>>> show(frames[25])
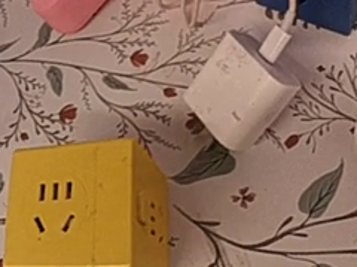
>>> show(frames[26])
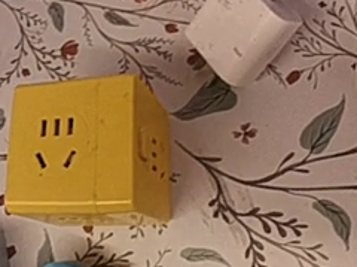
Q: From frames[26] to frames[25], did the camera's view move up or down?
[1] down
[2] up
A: [2] up
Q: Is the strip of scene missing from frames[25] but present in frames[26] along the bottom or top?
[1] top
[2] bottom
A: [2] bottom
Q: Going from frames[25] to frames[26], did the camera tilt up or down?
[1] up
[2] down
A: [2] down
